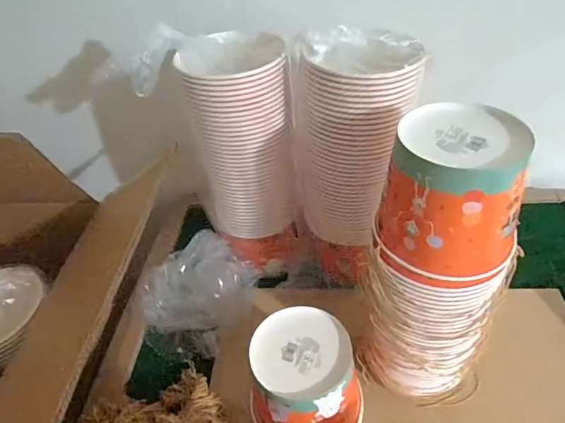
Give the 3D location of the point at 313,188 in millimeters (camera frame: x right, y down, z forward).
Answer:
(54, -39, 744)

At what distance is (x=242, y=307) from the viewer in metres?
0.828

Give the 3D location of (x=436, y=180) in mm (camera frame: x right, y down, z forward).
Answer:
(147, -29, 415)

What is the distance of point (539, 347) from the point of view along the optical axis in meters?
0.683

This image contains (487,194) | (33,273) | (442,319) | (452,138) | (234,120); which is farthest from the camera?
(33,273)

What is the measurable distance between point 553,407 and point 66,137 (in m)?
1.072

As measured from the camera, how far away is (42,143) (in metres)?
1.004

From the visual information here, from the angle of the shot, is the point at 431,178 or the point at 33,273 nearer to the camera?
the point at 431,178

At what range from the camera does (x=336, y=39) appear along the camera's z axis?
1.891ft

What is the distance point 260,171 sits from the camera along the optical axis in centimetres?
66.8

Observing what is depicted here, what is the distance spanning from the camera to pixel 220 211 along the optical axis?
29.35 inches

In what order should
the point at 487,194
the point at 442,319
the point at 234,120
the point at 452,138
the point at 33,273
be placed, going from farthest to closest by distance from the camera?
1. the point at 33,273
2. the point at 234,120
3. the point at 442,319
4. the point at 452,138
5. the point at 487,194

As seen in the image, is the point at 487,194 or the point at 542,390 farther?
the point at 542,390

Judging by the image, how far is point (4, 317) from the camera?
2.149 feet

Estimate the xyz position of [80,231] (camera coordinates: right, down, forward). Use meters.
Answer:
(-0.373, 0.037, 0.805)

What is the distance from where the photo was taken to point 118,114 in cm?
97.0

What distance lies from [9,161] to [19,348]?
291 mm

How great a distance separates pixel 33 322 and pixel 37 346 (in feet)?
0.125

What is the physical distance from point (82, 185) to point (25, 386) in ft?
1.758

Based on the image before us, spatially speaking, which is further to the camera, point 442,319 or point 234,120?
point 234,120

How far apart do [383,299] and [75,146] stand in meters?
0.816

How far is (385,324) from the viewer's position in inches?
22.73

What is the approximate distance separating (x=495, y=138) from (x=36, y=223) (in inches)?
27.97
